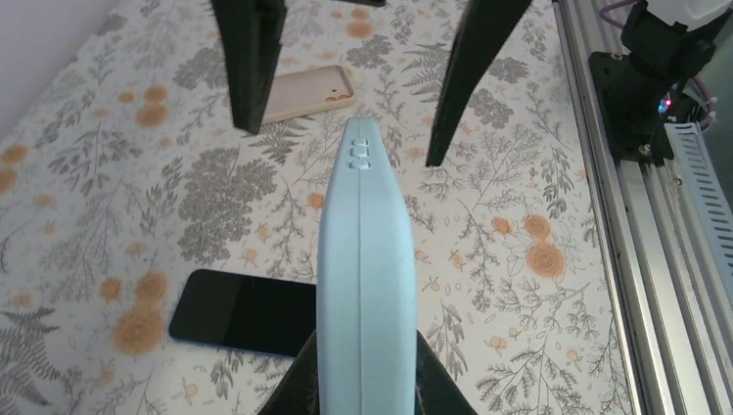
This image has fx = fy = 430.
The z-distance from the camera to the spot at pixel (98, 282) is 16.1 inches.
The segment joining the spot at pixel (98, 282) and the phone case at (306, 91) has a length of 13.0 inches.
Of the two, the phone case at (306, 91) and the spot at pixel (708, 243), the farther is the phone case at (306, 91).
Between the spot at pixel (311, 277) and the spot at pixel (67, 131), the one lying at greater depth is the spot at pixel (67, 131).
